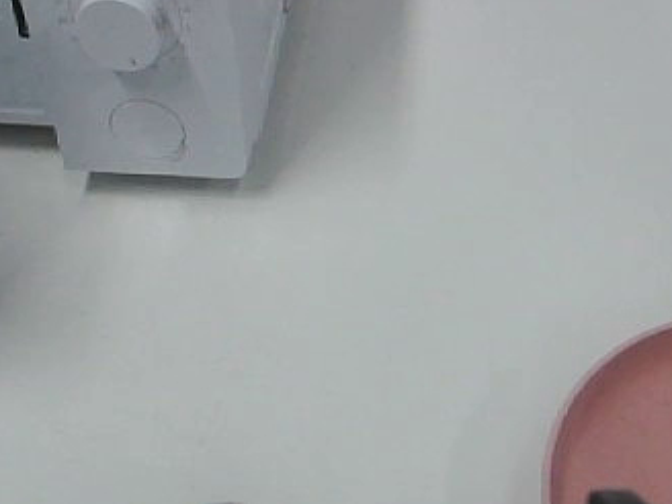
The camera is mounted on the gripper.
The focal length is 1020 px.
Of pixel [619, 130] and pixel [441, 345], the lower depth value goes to pixel [441, 345].
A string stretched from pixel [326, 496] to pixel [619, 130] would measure 29.1 cm.
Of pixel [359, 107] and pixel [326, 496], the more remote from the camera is pixel [359, 107].
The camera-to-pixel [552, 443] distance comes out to 38.9 cm.
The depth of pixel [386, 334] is 47.0 cm.
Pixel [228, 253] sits 51.1 cm from the camera.
